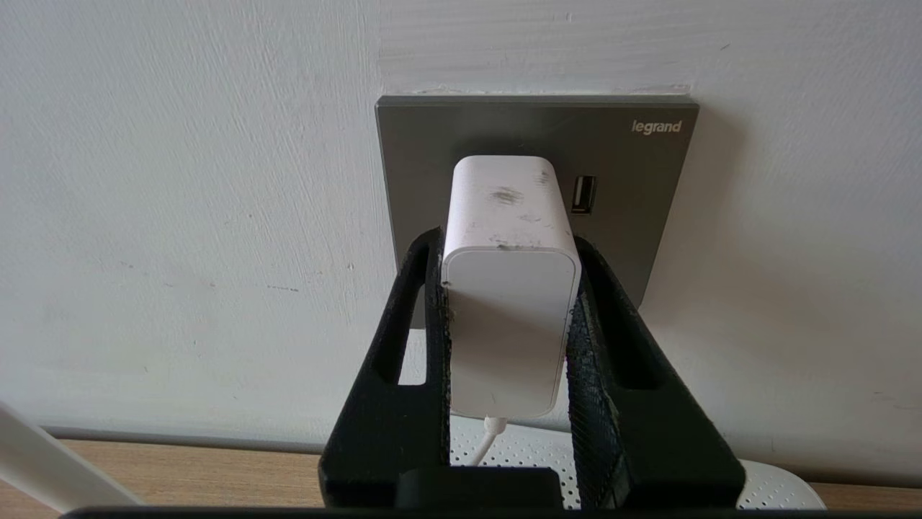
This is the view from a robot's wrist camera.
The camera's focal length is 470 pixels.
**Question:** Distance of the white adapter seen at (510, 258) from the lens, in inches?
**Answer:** 3.9 inches

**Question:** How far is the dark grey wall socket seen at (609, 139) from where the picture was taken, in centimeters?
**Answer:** 12.3 centimeters

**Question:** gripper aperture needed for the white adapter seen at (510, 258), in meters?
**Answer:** 0.029 meters

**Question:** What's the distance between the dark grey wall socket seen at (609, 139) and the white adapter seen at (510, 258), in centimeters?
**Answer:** 5.0 centimeters

